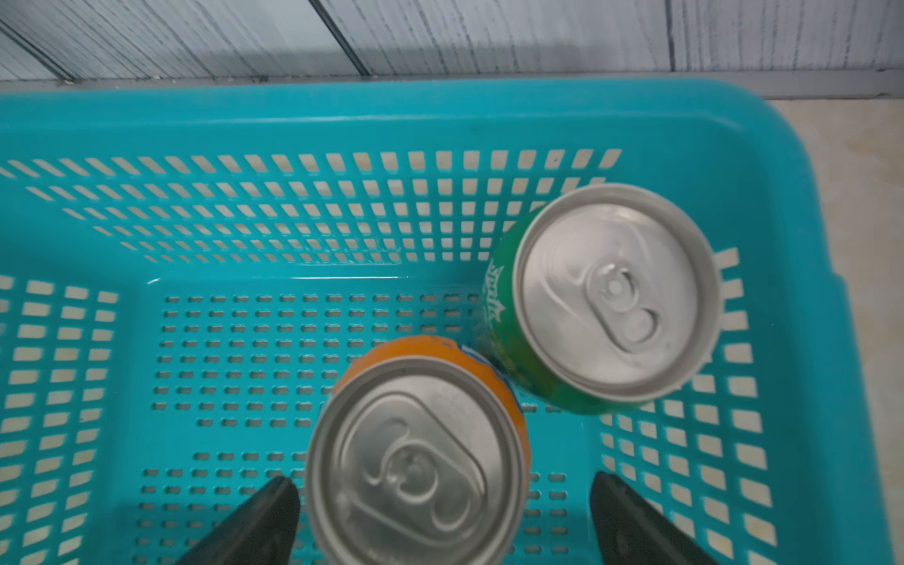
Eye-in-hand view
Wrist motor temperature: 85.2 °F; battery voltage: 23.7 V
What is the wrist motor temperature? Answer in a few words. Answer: 85.2 °F
Q: in the tool frame, how should the end effector translate to align with the point at pixel x=488, y=34? Answer: Right by 2.5 cm, then up by 13.9 cm.
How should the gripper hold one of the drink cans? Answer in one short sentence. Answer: Grip it gently around its sides so the thin metal doesn't dent.
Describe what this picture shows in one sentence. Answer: Two drink cans, one green and one orange, stand in a turquoise plastic basket with holes in it, with dark gripper fingertips at the bottom edge.
Looking through the wrist camera, do I go up or down to face the green can at pixel x=606, y=293 head-on? Answer: Up.
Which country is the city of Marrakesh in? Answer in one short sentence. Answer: Marrakesh is in Morocco.
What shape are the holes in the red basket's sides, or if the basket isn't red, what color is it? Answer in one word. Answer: Turquoise
For the fingers to point straight at the basket at pixel x=391, y=112, how much horizontal and vertical travel is needed? Answer: Left by 2.1 cm, then up by 9.4 cm.
